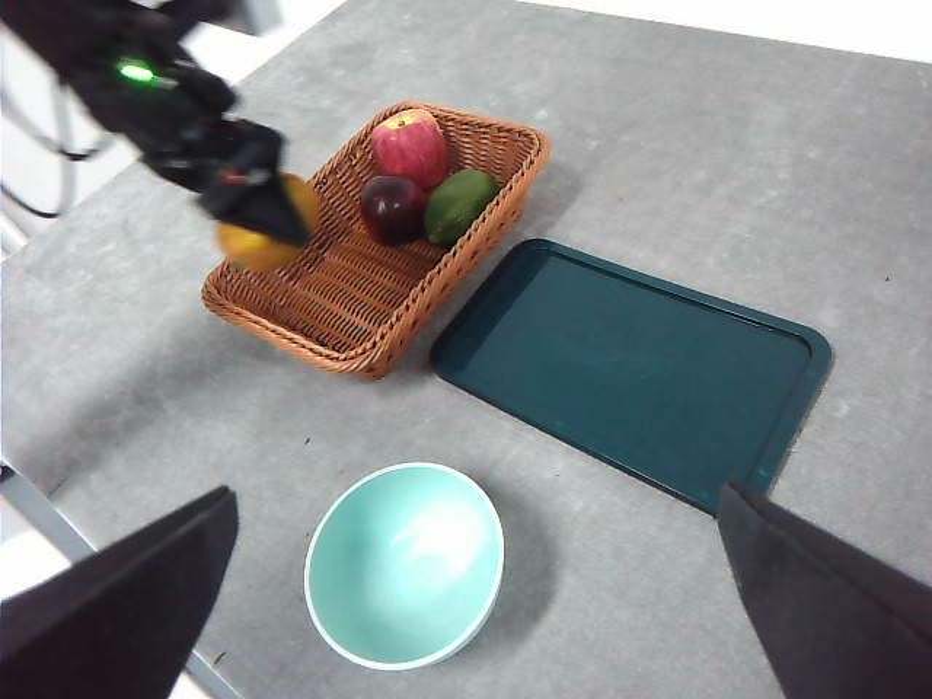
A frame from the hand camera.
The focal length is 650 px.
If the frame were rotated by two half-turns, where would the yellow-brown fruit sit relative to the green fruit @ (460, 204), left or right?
left
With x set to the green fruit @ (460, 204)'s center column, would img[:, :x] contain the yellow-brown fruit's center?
yes
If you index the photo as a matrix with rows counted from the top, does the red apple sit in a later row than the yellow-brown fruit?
no
